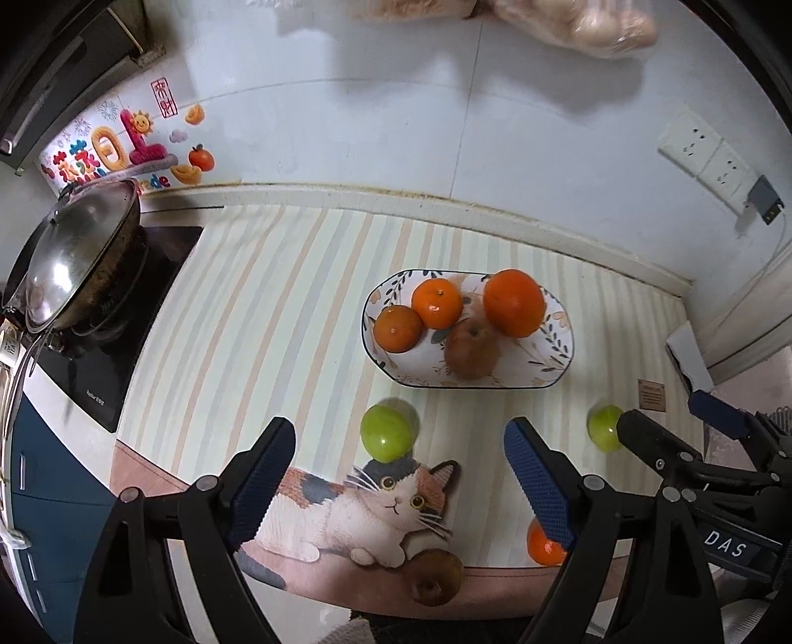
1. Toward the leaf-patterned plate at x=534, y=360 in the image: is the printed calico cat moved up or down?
up
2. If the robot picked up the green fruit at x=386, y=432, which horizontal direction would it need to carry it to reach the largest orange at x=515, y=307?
right
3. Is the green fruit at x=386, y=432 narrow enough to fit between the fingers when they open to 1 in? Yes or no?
no
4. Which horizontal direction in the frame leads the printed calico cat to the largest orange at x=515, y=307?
right
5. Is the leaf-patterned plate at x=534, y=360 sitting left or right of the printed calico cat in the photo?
right
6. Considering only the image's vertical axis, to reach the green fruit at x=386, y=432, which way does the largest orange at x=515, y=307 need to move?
down
